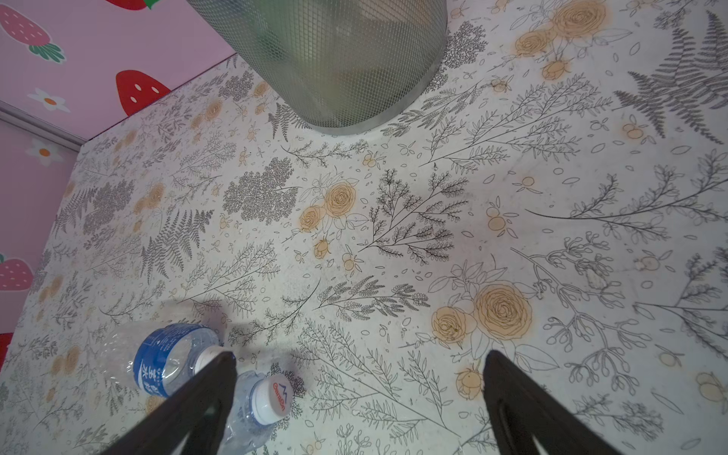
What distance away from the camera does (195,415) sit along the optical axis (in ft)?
0.24

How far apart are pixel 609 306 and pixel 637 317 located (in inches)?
0.55

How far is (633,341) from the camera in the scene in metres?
0.16

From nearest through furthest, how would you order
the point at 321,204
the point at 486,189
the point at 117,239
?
1. the point at 486,189
2. the point at 321,204
3. the point at 117,239

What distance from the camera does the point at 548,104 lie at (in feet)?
0.75

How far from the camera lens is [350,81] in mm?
235

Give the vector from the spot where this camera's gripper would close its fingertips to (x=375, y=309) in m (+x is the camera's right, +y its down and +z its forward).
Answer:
(0.015, 0.023, 0.140)

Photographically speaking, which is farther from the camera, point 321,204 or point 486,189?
point 321,204

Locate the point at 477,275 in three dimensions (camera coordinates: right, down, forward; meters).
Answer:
(0.098, 0.040, 0.211)

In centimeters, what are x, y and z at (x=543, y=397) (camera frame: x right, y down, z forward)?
(5.1, 4.5, 7.0)

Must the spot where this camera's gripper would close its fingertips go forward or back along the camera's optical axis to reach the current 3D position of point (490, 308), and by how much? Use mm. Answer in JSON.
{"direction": "forward", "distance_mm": 105}

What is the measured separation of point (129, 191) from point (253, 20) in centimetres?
47.9

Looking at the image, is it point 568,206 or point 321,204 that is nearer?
point 568,206

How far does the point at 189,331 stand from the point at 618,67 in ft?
1.49

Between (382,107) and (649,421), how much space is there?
0.29m

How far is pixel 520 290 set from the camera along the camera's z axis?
0.20m

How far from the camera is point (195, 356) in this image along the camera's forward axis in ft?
0.82

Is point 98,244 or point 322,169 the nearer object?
point 322,169

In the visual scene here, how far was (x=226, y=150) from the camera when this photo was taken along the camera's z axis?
0.40 meters

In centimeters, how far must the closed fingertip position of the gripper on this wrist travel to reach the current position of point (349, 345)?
15.1

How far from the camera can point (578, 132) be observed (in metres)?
0.21

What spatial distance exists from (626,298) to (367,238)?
0.20 m

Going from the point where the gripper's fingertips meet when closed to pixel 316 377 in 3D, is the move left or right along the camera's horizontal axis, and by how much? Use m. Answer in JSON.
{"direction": "left", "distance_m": 0.041}

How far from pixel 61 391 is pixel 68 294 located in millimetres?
163

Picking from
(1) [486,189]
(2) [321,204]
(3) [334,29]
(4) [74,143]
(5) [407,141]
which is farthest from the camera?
(4) [74,143]

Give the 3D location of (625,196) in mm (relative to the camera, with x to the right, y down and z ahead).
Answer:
(196, -18, 188)

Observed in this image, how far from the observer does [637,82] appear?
0.21 meters
